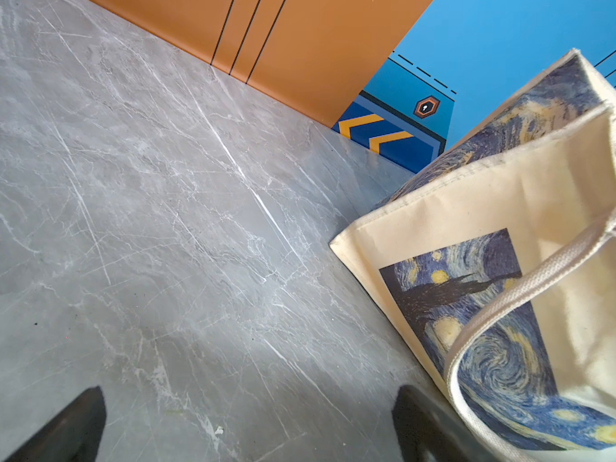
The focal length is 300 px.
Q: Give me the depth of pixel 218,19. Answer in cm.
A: 48.6 cm
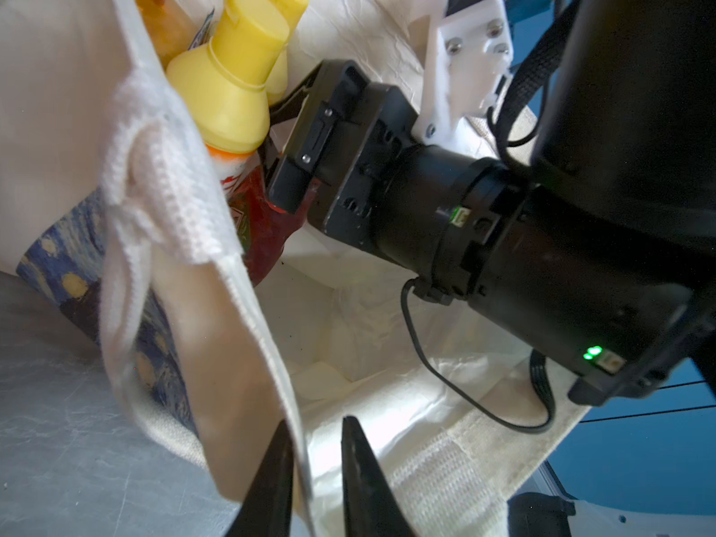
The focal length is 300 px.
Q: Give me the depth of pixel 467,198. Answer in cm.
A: 12.7 cm
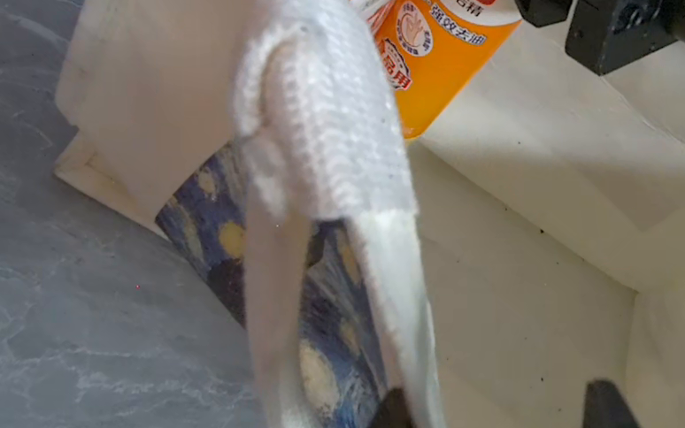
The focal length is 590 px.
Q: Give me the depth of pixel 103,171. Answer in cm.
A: 34.1 cm
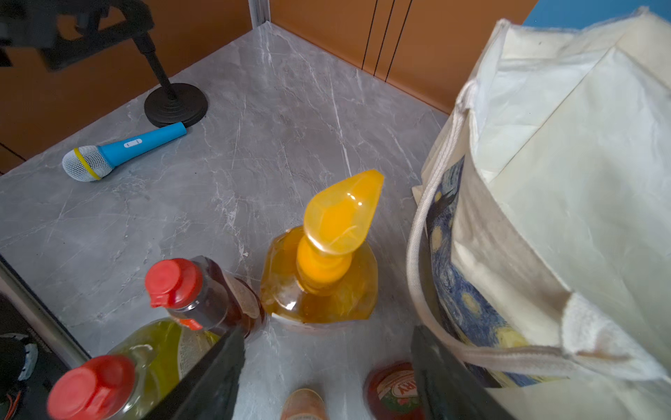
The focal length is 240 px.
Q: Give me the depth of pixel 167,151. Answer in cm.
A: 43.9 cm
